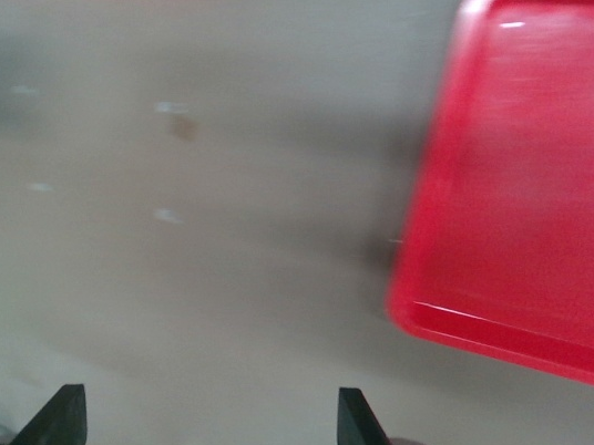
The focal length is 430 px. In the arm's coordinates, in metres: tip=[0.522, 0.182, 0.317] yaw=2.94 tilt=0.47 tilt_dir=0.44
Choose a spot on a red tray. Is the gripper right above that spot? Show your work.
Red tray: at (497, 269)
Spot straight below the gripper: (347, 187)
Gap right in the image ~ 0.151 m
Gap up in the image ~ -0.068 m
Image right, in the arm's axes = (cos(yaw), sin(yaw)) = (cos(2.94), sin(2.94)) = (-0.980, 0.200)
Image up, in the arm's axes = (-sin(yaw), cos(yaw)) = (-0.200, -0.980)
Move = gap right * image right + gap up * image up = 0.151 * (-0.980, 0.200) + (-0.068) * (-0.200, -0.980) = (-0.134, 0.097) m
New position = tip + move = (0.522, 0.182) + (-0.134, 0.097) = (0.388, 0.279) m
Length of the move = sqrt((-0.134)**2 + 0.097**2) = 0.165 m
Lined up (within 0.02 m)? 0.165 >= 0.02, so no
